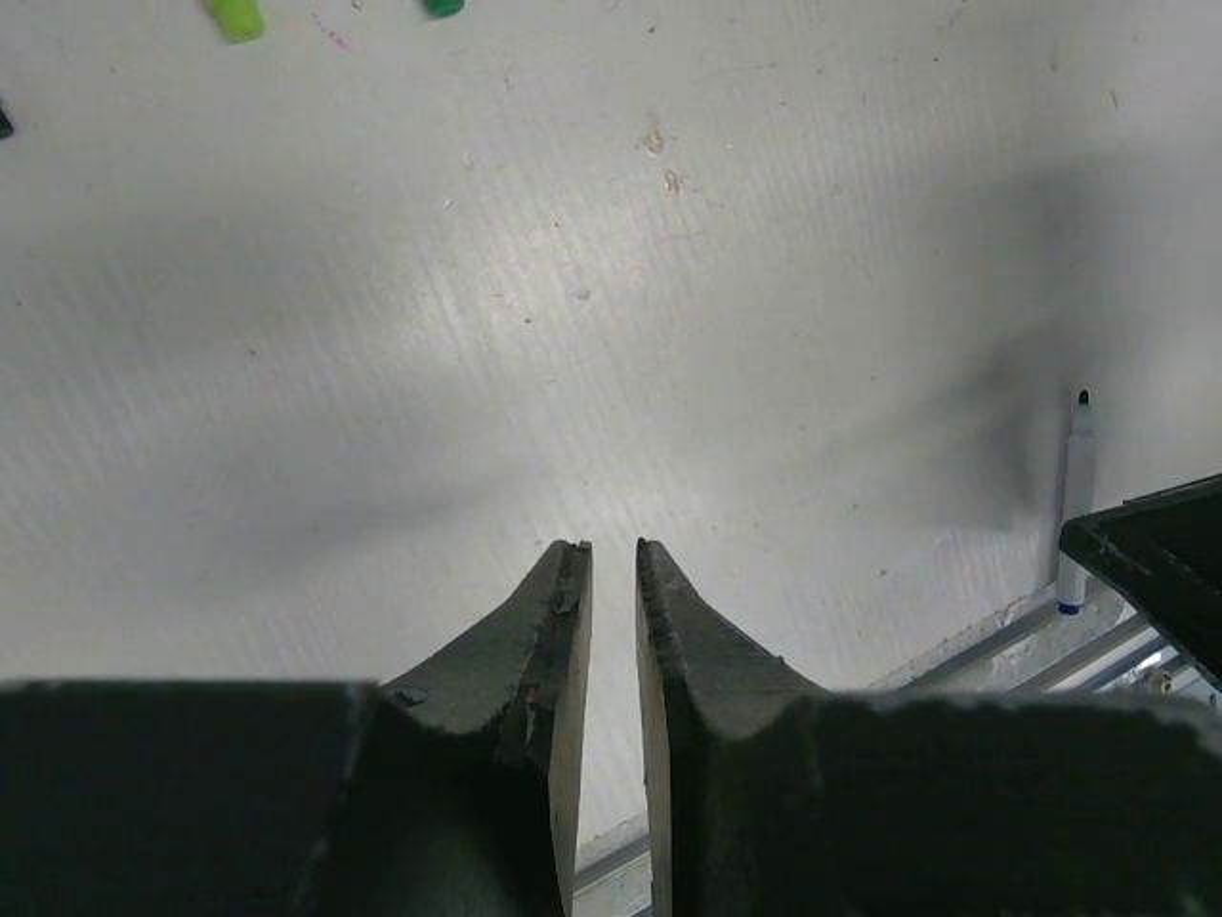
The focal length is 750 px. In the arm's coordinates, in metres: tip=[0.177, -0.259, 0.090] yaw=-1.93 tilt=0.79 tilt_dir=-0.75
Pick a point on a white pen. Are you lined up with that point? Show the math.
White pen: at (1079, 453)
Where the gripper would land, going straight down: (524, 488)
Gap right in the image ≈ 0.216 m
Gap up in the image ≈ 0.001 m
Image right, in the arm's axes = (cos(yaw), sin(yaw)) = (cos(-1.93), sin(-1.93)) = (-0.352, -0.936)
Image up, in the arm's axes = (-sin(yaw), cos(yaw)) = (0.936, -0.352)
Move = gap right × image right + gap up × image up = 0.216 × (-0.352, -0.936) + 0.001 × (0.936, -0.352) = (-0.075, -0.203) m
Goal = tip + move = (0.177, -0.259) + (-0.075, -0.203) = (0.102, -0.462) m
Distance to move = √((-0.075)² + (-0.203)²) = 0.216 m
Lined up (within 0.02 m)? 0.216 ≥ 0.02, so no
